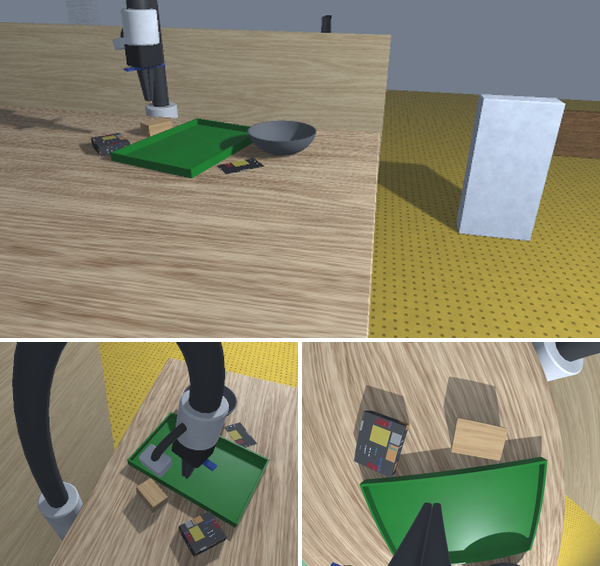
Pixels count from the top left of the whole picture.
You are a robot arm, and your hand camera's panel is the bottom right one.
> What's the left-right and up-down distance between where the gripper is pointing and the box seen at <380, 442>? Reply in plain English.
Roughly 3.1 inches left and 1.7 inches up.
> What's the left-right and up-down distance between where the gripper is pointing and the block seen at <478, 439>? Reply in plain English.
Roughly 1.9 inches right and 1.9 inches up.
> In this image, how far are the gripper's fingertips from the tray? Reply in plain English.
Looks like 4.9 inches.
> What's the along-axis gap between the gripper tips and the box seen at <380, 442>? Reply in plain English.
3.1 inches in the pointing direction.
> By how much should the gripper move forward to bring its tips level with the block seen at <478, 439>? Reply in plain English.
The block seen at <478, 439> is 2.8 inches ahead.
